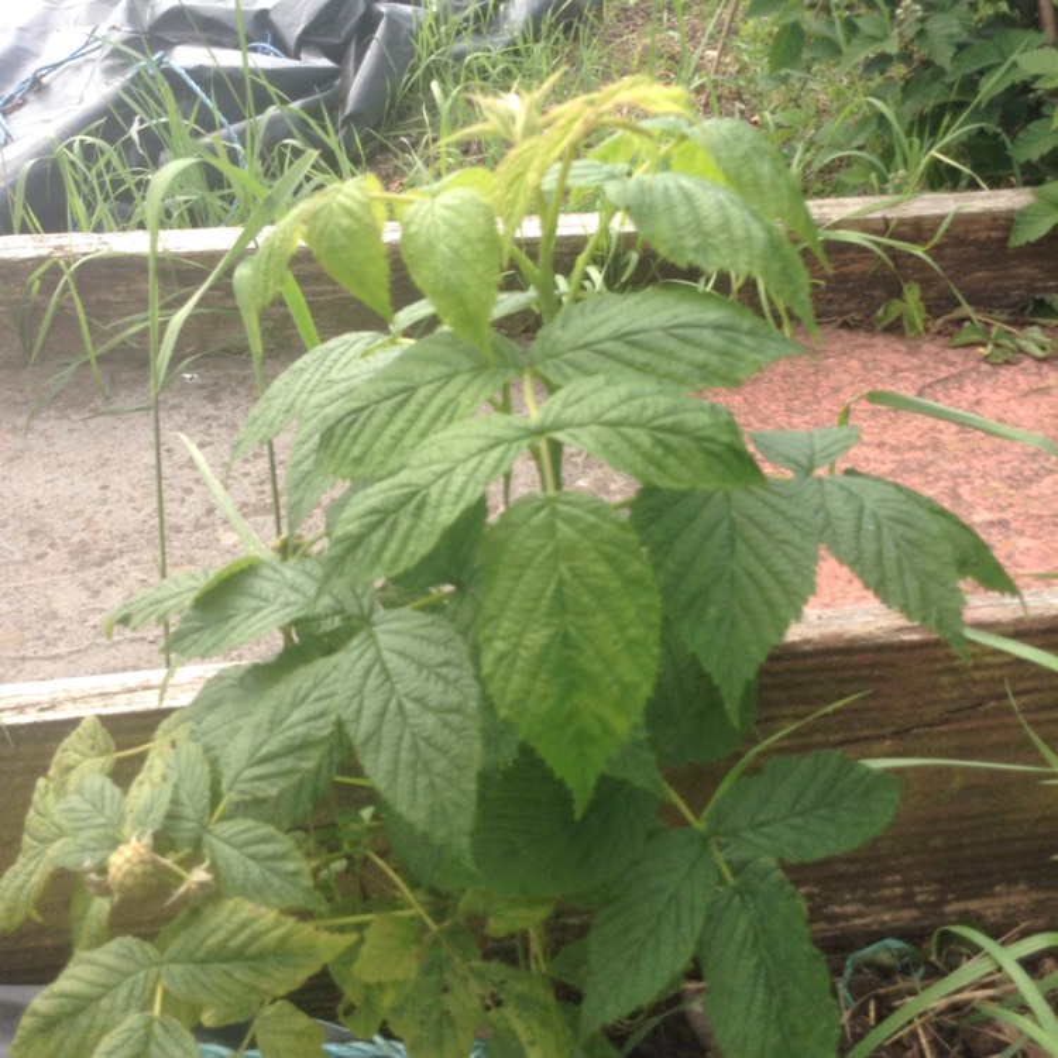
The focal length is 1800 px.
The distance separating the yellow-green young leaf at (569, 631) and the plant stem at (404, 890) is roughly 17.8 centimetres.
Behind the yellow-green young leaf at (569, 631), at a greater camera distance, sits the plant stem at (404, 890), by 13.5 centimetres.
In camera coordinates, the surface at (707, 454) has a depth of 52.0 centimetres.
The vector from the surface at (382, 421) to the surface at (707, 454) has a length of 10.5 centimetres.
The vector from the surface at (332, 206) to the surface at (316, 367) has a length of 7.9 centimetres.
The surface at (332, 206) lies at roughly 55.6 centimetres from the camera.
The image puts the surface at (316, 367) at a depth of 62.1 centimetres.
